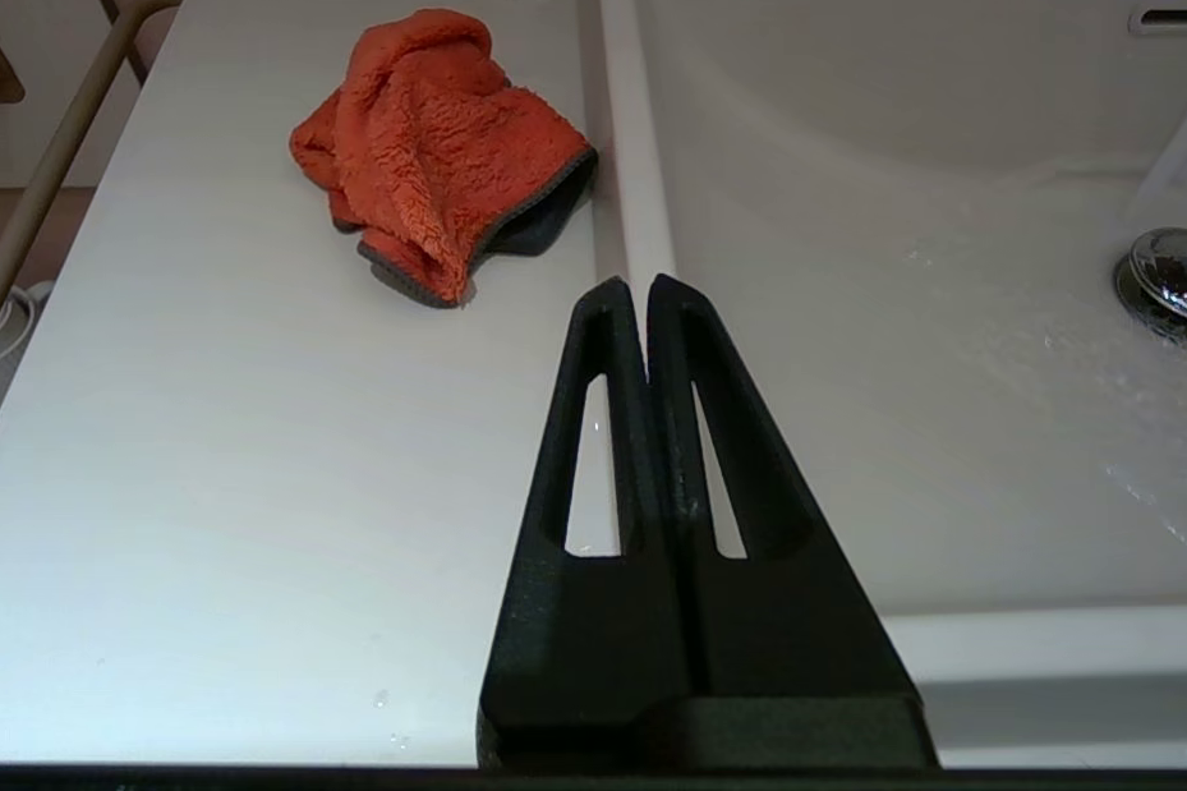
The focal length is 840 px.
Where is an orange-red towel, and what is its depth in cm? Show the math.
Location: (447, 162)
Edge pixels: (350, 58), (523, 253)
Span in the image = sqrt((523 - 350)^2 + (253 - 58)^2) = 261 px
True span ≈ 10.1 cm
Depth = focal length * true span / span in the image = 840 * 10.1 / 261 = 32.5 cm
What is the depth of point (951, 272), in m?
0.421
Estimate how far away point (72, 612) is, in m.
0.254
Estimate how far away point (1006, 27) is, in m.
0.425
